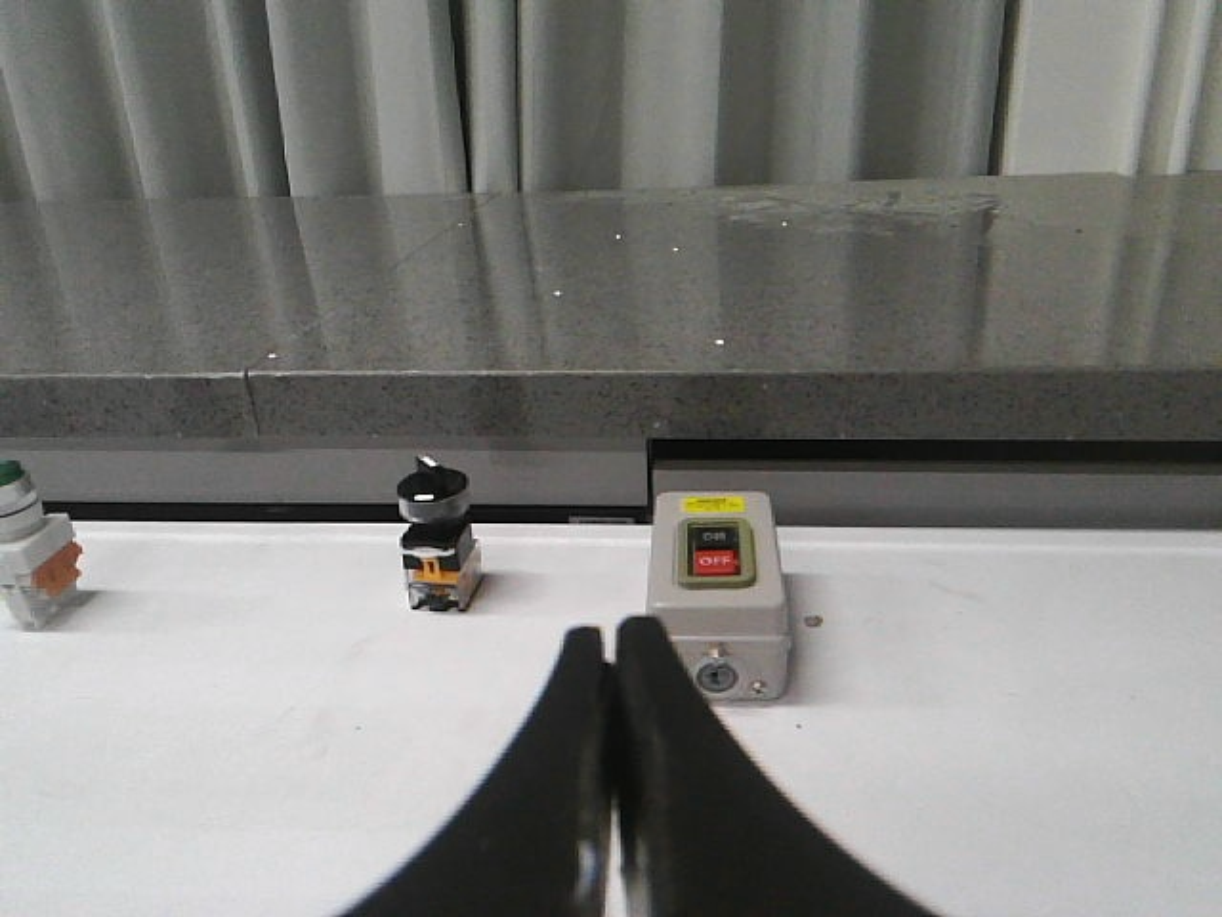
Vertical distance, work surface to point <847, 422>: 2.6 inches
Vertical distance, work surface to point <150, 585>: 0.0 inches
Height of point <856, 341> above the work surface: 3.7 inches
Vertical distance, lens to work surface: 10.4 inches
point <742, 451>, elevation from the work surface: 1.7 inches
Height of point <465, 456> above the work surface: 1.6 inches
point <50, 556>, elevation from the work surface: 1.4 inches
